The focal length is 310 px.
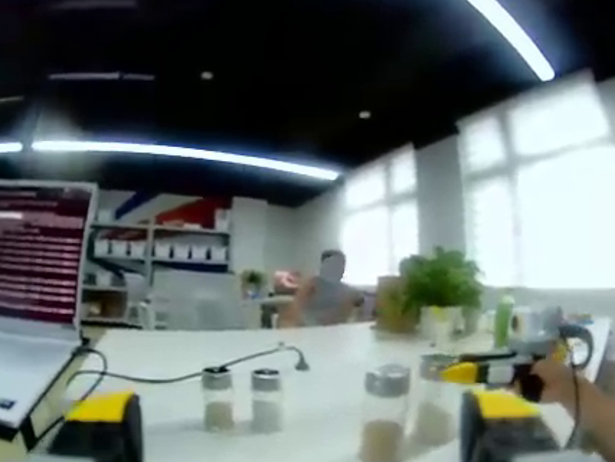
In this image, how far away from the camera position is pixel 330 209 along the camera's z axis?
5.145 meters

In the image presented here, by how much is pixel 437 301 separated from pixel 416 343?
185mm

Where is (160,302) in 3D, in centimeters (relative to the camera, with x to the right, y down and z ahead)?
(-80.5, 37.7, 146.8)

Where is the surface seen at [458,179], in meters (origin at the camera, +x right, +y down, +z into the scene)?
(1.575, -0.575, 2.841)

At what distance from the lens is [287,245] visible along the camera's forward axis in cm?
593.4

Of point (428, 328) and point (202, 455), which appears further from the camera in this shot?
point (428, 328)

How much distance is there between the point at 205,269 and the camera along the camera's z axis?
502.0 cm

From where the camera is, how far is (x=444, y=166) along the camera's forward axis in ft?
9.923

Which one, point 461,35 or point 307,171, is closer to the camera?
point 461,35

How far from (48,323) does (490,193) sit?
3.095m

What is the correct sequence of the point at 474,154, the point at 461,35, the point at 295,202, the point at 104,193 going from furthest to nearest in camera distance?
1. the point at 295,202
2. the point at 104,193
3. the point at 474,154
4. the point at 461,35

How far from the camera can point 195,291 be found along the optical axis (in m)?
1.571

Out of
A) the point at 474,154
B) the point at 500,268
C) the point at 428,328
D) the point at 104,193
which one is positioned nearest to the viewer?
the point at 428,328

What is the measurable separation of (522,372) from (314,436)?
30.2cm

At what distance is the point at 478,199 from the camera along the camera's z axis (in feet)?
8.564

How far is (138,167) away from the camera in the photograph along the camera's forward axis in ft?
15.263

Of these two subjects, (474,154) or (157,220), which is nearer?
(474,154)

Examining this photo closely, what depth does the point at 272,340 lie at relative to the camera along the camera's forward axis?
1.050m

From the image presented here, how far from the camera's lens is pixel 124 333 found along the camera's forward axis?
0.931 meters

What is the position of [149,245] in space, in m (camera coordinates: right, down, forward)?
(-2.704, 0.191, 4.632)

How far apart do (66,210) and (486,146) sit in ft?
10.450

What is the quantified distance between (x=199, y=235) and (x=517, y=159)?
488.7 centimetres

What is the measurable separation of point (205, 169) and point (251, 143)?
1.579 m
